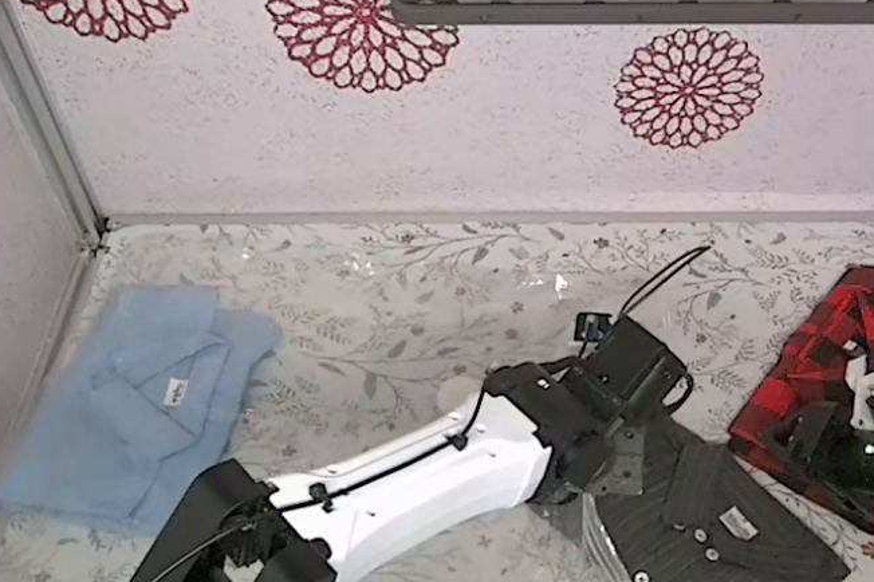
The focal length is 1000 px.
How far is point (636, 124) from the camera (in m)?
1.19
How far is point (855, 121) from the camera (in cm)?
117.6
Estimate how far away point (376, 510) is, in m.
0.53
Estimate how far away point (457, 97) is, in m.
1.15
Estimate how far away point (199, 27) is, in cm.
106.7
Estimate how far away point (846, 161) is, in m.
1.23
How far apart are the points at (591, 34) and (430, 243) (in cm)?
31.7
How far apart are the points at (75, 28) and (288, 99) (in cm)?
23.2
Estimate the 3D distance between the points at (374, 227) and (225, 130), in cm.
20.7
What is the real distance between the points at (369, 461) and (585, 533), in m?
0.36
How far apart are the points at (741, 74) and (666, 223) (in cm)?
20.2
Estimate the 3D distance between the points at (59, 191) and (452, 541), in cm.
65.3
